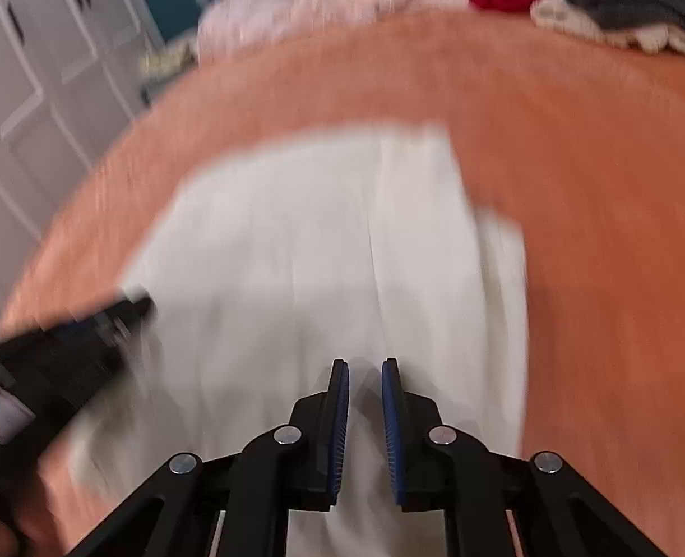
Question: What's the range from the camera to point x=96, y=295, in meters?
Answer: 0.345 meters

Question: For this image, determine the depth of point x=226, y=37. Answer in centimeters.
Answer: 95.2 centimeters

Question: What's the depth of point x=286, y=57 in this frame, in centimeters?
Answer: 74.3 centimeters

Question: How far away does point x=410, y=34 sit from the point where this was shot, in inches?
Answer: 25.4 inches

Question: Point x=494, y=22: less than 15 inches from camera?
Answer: No

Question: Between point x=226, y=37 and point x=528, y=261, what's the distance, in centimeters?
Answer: 123.9 centimeters

